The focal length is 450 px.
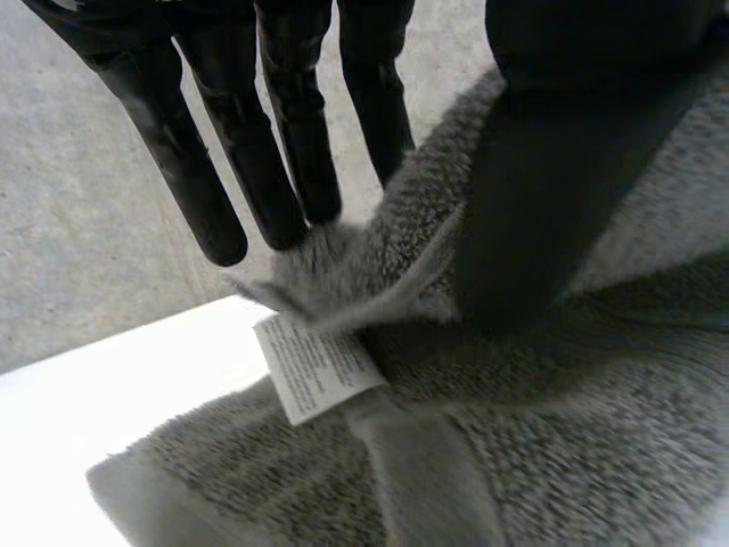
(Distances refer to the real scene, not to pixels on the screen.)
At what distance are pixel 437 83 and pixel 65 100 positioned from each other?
523 millimetres

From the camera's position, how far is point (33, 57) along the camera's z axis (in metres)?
0.477

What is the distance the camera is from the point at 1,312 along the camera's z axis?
476 millimetres

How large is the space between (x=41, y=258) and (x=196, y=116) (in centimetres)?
24.1

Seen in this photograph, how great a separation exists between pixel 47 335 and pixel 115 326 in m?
0.068

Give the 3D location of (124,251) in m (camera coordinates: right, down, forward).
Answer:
(-0.286, -0.031, 0.528)

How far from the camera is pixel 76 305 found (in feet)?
1.667

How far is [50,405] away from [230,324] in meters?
0.171

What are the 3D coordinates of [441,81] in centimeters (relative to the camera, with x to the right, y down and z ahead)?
(12.4, -32.1, 72.9)

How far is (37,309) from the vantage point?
1.609ft

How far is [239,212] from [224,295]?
0.112 meters

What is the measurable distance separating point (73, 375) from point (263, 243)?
27.1 centimetres

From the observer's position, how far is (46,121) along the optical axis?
0.485 meters

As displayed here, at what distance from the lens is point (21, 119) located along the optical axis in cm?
47.5

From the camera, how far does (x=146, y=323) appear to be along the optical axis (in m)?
0.542

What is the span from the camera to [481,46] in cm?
76.5

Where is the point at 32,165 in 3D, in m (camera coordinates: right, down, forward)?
(-0.362, -0.121, 0.482)

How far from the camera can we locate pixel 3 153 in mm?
470
